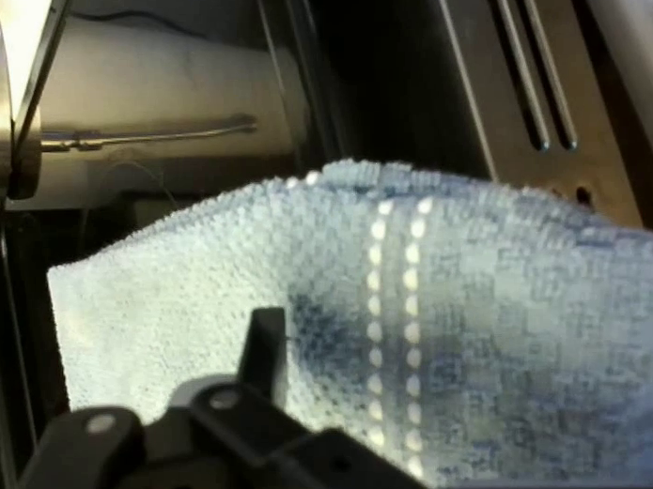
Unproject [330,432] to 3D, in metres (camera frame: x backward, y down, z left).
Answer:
(-0.099, 0.027, -0.001)

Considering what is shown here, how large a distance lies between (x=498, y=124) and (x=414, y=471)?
0.361 feet

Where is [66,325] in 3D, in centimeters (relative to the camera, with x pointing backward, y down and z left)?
(-35.9, 4.2, 13.4)

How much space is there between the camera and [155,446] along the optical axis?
0.369ft

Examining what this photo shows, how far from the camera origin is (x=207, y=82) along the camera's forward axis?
0.778ft

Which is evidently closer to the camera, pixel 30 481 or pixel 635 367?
pixel 30 481

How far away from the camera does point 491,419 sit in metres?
0.14

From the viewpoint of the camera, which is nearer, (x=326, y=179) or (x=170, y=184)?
(x=326, y=179)

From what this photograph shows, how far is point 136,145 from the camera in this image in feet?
1.01

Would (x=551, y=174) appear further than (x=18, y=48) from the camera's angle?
No

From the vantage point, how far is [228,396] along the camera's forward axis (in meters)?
0.12

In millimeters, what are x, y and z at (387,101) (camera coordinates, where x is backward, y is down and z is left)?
(-188, -39, -17)

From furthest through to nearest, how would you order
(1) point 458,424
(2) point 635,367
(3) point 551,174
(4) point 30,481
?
(3) point 551,174 → (1) point 458,424 → (2) point 635,367 → (4) point 30,481

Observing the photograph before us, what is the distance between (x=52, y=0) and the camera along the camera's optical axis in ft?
1.30

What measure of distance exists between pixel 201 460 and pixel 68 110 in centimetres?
33.7

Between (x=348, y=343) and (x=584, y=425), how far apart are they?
0.05 meters

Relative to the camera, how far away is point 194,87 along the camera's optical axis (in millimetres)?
247

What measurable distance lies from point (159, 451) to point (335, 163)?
0.08 metres

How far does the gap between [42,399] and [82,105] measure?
32.3 cm

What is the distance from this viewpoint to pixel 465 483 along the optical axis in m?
0.14

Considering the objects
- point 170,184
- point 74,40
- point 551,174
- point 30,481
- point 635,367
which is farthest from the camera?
point 74,40

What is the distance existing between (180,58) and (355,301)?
14.2cm

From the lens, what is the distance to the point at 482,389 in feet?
0.44
